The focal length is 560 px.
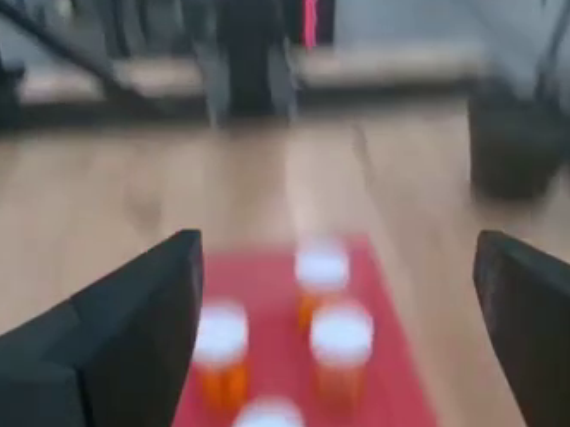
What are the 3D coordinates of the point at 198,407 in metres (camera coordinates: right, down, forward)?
(-0.066, 0.147, 0.434)

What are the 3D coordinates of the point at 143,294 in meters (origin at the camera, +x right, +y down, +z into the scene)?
(-0.020, 0.011, 0.078)

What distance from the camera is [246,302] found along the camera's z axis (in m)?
0.513

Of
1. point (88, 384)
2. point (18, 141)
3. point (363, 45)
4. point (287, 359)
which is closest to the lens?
point (88, 384)

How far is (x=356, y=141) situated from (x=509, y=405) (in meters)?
0.387

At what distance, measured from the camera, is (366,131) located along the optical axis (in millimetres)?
746

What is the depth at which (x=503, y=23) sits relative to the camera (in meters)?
3.033

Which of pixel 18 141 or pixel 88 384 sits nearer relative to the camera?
pixel 88 384

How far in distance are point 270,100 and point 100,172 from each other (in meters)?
0.247

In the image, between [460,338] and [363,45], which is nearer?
[460,338]

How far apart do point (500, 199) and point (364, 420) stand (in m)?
0.308

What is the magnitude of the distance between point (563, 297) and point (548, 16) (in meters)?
3.658

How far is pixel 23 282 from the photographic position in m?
0.536

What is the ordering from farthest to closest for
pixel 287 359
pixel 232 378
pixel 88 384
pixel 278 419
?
1. pixel 287 359
2. pixel 232 378
3. pixel 278 419
4. pixel 88 384

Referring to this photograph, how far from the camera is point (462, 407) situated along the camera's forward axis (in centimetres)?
43.5

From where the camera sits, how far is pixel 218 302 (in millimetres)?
515

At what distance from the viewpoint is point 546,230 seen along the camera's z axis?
1.927ft

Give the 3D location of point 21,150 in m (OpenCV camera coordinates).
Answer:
(-0.344, -0.084, 0.716)

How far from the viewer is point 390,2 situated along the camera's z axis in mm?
3269

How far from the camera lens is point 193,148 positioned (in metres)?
0.718

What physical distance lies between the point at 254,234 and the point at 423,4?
10.075ft

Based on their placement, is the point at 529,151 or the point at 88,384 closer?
the point at 88,384

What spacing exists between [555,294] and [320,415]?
1.240 ft
